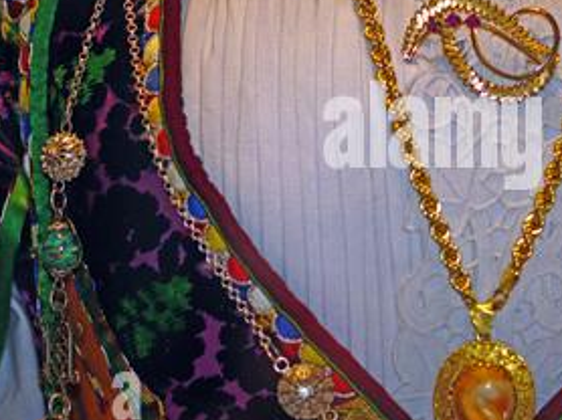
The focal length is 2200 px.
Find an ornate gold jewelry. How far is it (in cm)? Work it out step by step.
Pixel: (496, 25)
Opposite edges: (413, 17), (554, 69)
Size in the image = √((554 - 413)² + (69 - 17)²) = 150 px
Physical size ≈ 5.0 cm
Distance from the camera = focal length × physical size / size in the image = 2200 × 5.0 / 150 = 73.3 cm
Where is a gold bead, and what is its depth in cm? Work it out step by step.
Pixel: (306, 390)
Opposite edges: (277, 390), (334, 392)
Size in the image = √((334 - 277)² + (392 - 390)²) = 57 px
Physical size ≈ 1.9 cm
Distance from the camera = focal length × physical size / size in the image = 2200 × 1.9 / 57 = 73.3 cm
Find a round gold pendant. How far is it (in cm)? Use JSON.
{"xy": [484, 394], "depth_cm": 72.1}
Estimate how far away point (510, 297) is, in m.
0.73
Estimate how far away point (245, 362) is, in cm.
72.9
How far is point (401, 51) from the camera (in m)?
0.73
